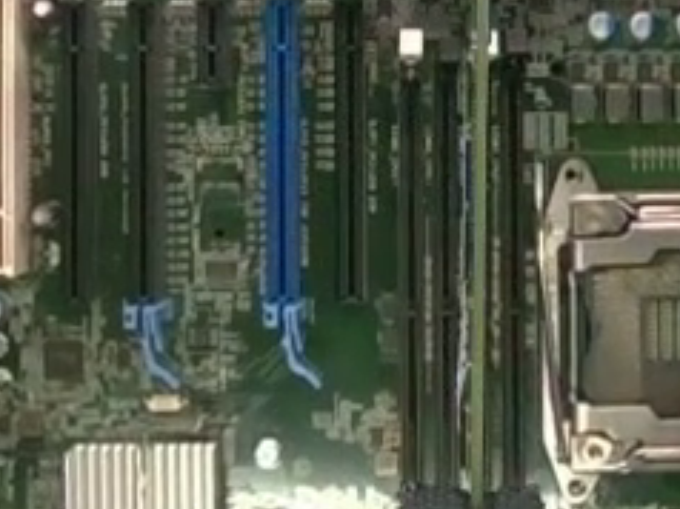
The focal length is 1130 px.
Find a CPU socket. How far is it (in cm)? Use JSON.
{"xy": [670, 356], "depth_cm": 34.1}
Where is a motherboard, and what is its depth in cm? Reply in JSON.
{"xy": [347, 184], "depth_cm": 34.0}
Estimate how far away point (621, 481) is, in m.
0.342
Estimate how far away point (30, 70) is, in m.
0.341
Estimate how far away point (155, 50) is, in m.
0.338
